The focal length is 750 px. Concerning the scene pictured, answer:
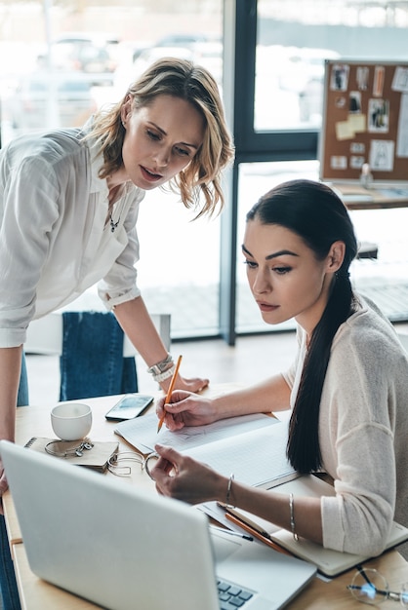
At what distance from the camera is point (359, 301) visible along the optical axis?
1362 millimetres

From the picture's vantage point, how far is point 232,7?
3.43 meters

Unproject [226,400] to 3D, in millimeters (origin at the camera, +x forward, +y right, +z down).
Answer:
(1619, 49, 205)

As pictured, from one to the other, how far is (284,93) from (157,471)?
2836mm

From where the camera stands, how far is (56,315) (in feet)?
6.52

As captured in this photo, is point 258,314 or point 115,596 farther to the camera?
point 258,314

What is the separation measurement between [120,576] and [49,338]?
43.5 inches

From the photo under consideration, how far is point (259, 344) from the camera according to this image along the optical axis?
12.9ft

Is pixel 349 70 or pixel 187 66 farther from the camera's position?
pixel 349 70

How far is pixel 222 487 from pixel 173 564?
0.92 ft

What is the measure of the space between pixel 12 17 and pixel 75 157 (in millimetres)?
2042

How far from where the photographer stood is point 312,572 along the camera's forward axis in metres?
1.08

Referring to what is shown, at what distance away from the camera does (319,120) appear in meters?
3.75

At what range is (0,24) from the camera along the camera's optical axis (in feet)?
10.8

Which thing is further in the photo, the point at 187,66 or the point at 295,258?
the point at 187,66

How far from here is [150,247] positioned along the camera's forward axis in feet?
12.7

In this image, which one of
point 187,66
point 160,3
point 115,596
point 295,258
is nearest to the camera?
point 115,596

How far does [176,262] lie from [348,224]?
2.65m

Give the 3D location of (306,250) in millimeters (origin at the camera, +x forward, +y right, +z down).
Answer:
(1303, 178, -94)

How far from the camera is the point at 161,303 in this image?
3982 millimetres

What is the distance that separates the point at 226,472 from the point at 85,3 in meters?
2.67

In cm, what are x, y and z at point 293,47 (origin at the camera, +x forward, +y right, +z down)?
(362, 43, -124)

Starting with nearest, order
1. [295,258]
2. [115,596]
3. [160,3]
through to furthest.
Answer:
[115,596] → [295,258] → [160,3]
